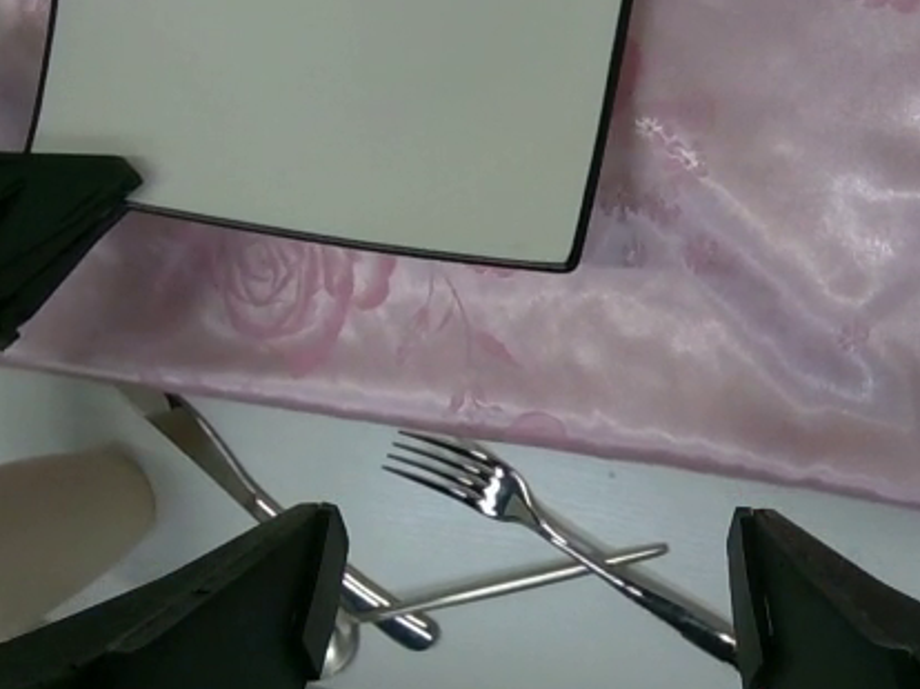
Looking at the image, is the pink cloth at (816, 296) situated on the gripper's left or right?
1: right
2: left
1
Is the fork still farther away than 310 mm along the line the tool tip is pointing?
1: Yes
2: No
2
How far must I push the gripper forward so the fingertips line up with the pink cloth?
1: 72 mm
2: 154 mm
2
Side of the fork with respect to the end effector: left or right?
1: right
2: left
2
